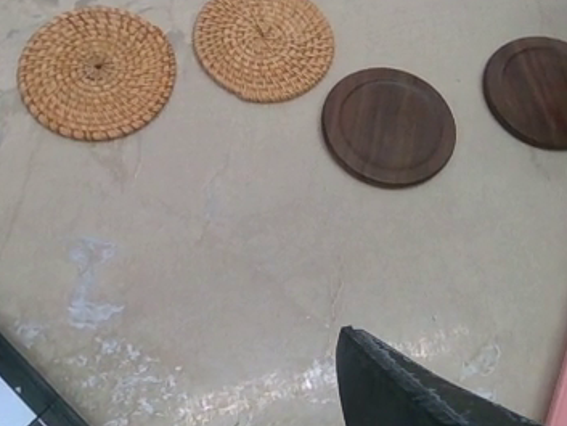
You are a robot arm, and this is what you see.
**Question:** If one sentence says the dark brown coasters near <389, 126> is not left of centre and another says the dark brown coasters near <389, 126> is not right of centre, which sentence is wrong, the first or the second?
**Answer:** The second.

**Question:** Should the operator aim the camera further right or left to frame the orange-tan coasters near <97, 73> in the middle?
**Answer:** Left.

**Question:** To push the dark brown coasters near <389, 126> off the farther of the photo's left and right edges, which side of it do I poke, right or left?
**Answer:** Right.

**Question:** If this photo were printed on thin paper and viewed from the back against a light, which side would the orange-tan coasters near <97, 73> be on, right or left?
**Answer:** Right.

